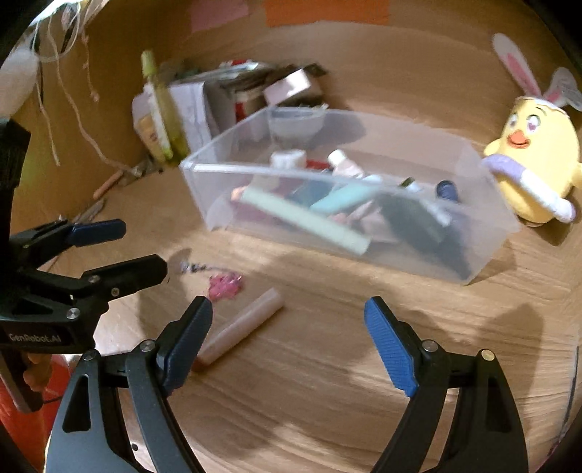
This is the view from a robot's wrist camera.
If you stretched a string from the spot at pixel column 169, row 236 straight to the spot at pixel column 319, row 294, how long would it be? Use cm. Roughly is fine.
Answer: The distance is about 17 cm.
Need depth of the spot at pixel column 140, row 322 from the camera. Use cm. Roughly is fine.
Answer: Its depth is about 15 cm.
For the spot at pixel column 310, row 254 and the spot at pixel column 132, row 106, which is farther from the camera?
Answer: The spot at pixel column 132, row 106 is farther.
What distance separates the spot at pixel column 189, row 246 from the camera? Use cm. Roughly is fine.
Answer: About 21 cm from the camera.
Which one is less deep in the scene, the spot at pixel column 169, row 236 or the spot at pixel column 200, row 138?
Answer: The spot at pixel column 169, row 236, it seems.
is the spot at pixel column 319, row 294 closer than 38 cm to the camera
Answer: Yep
